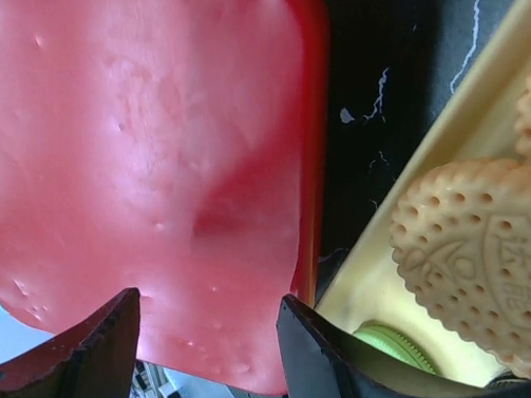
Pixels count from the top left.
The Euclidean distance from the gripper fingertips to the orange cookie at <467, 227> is 8.6 centimetres.
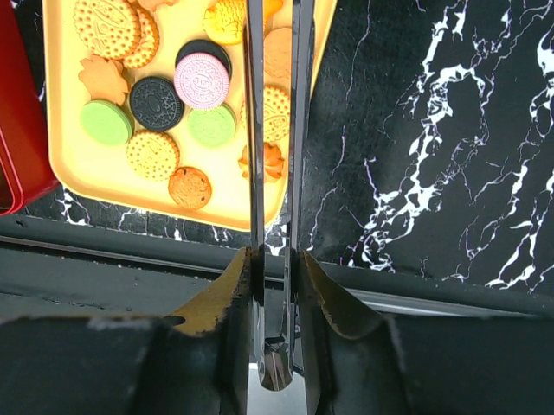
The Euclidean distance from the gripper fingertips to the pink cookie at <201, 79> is 19.0 centimetres.
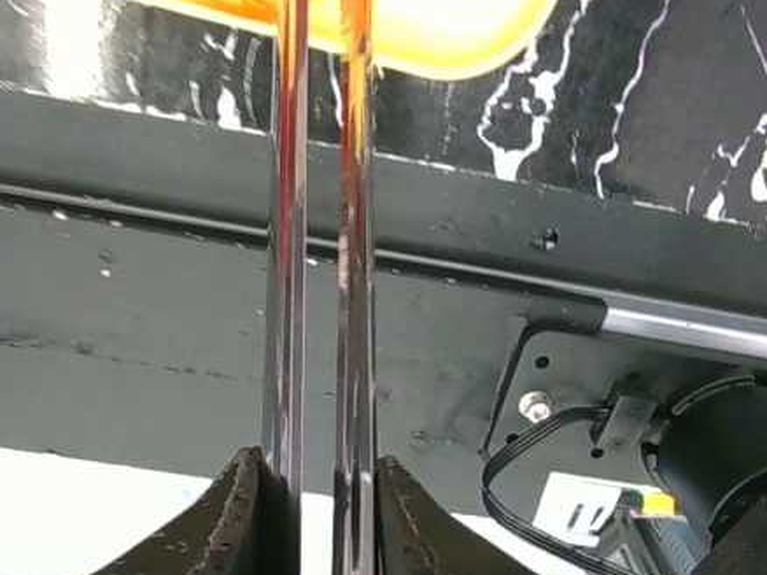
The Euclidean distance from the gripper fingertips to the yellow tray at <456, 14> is 16.9 centimetres.
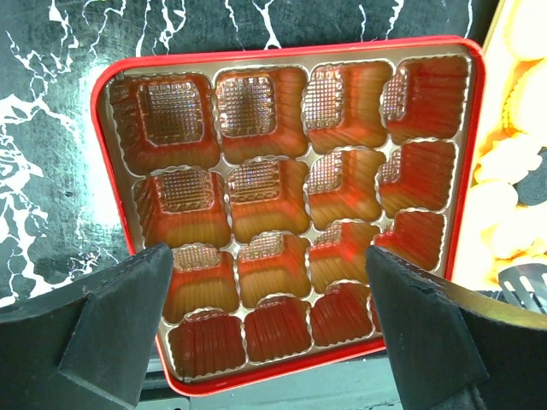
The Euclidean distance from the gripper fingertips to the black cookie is 22.8 centimetres.
